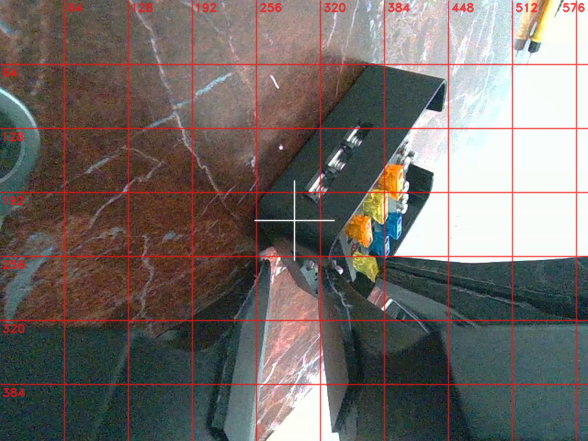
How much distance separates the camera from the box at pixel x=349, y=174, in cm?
12.4 centimeters
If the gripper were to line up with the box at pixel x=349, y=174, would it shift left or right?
right
